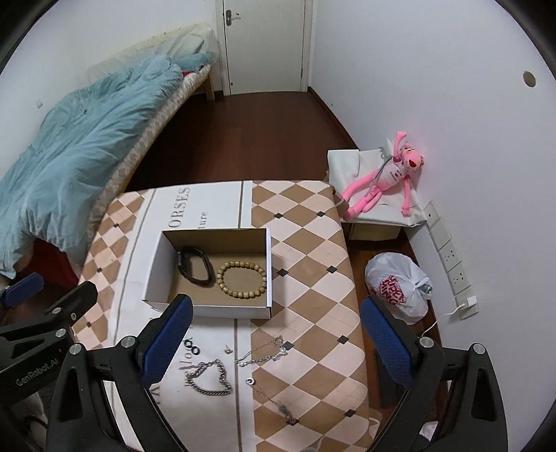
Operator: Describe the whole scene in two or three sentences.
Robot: Two black robot arms reach in from the lower corners over a table with a checkered covering, where an open box and several small items lie. Around the table are a bed on the left, a pink plush toy on the right and a white door at the back. The floor is dark brown and the walls are white.
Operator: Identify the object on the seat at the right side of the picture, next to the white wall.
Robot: It is a pink plush toy with long limbs.
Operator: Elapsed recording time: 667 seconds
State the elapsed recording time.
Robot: The elapsed recording time is 667 seconds.
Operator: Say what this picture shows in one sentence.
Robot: It shows a room seen from above, with black robot arms at a patterned table that holds an open box and scattered small objects.
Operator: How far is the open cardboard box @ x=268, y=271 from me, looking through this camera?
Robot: 275 mm
